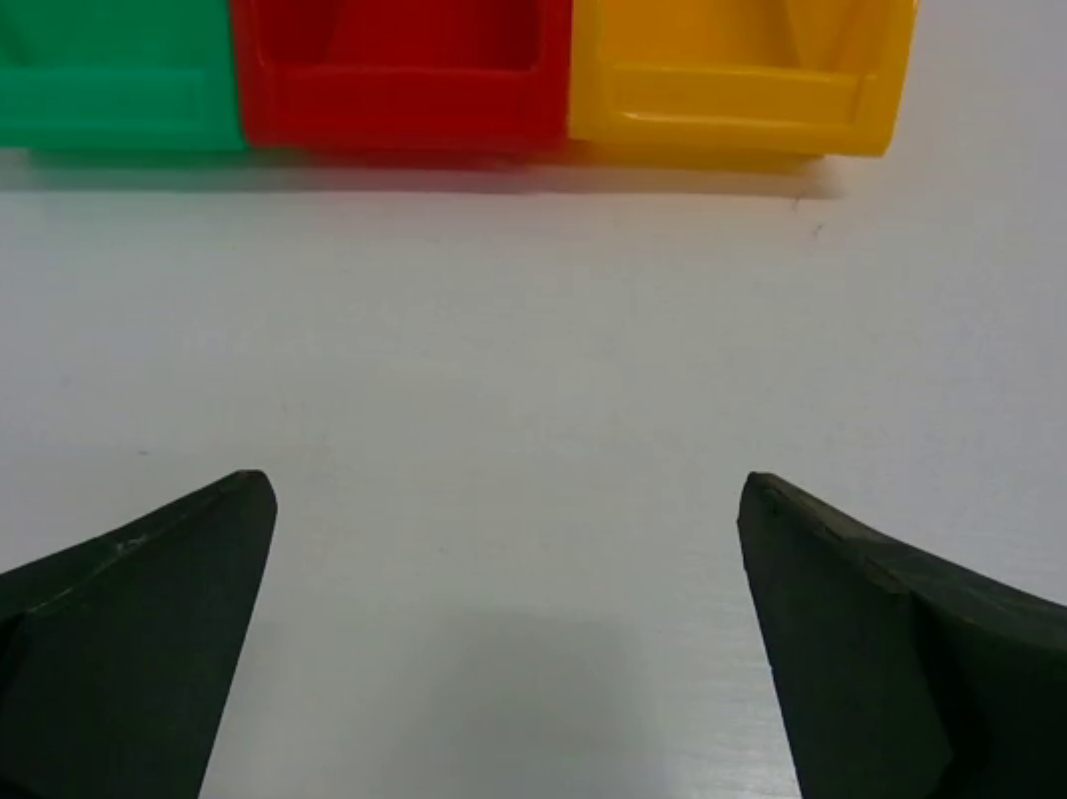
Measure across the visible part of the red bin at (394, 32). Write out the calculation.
True size ≈ 11.6 cm
Edges: (234, 33), (570, 33)
Size in the image = 570 - 234 = 336 px
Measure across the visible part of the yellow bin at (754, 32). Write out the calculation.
True size ≈ 11.2 cm
Edges: (575, 27), (912, 35)
Size in the image = sqrt((912 - 575)^2 + (35 - 27)^2) = 337 px
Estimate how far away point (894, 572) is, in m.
0.093
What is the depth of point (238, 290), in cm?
28.7
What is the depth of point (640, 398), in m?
0.257
